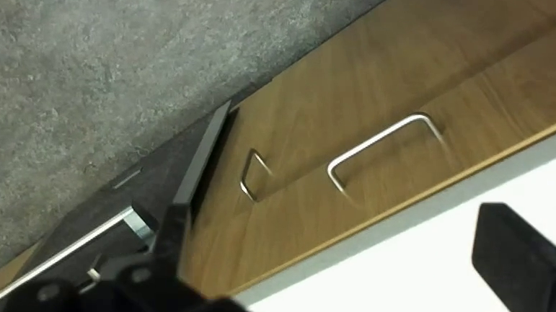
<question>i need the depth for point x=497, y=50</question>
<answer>58.7 centimetres.</answer>
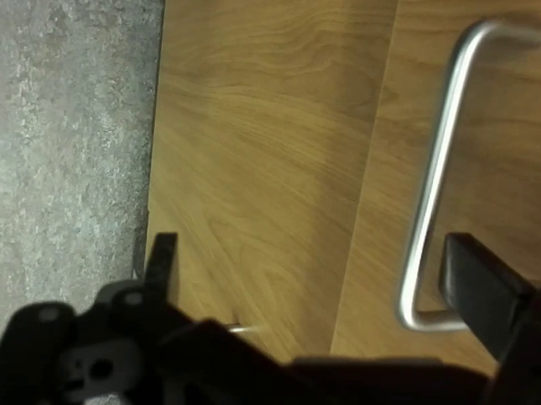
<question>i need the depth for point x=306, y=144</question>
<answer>32.7 centimetres.</answer>
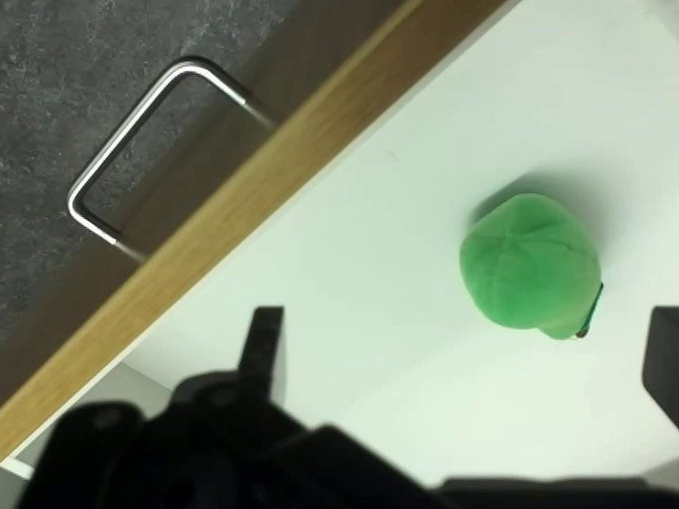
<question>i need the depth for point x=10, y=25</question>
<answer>104.8 centimetres.</answer>
